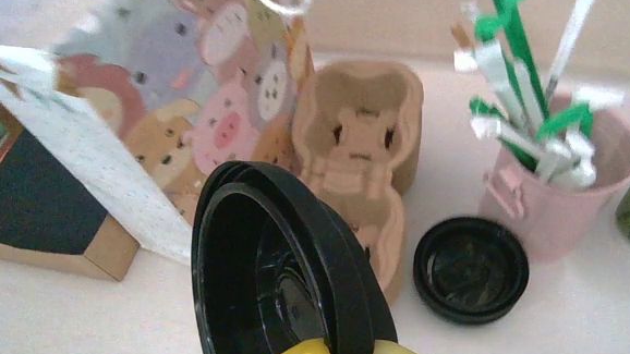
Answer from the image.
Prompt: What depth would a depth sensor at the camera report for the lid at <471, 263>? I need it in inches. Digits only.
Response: 14.2

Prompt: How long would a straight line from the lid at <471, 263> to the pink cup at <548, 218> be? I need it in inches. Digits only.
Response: 2.8

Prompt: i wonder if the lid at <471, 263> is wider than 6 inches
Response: No.

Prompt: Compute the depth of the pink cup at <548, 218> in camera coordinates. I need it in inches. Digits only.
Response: 12.7

